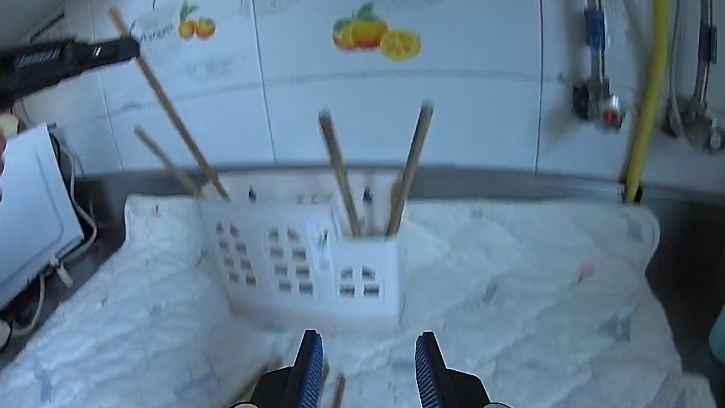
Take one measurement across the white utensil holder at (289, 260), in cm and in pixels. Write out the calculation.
Actual span ≈ 15.6 cm
Edge pixels: (301, 172), (301, 328)
Span in pixels = 328 - 172 = 156 px
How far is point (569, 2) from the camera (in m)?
0.298
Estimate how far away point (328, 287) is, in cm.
34.9
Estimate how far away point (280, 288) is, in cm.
36.3
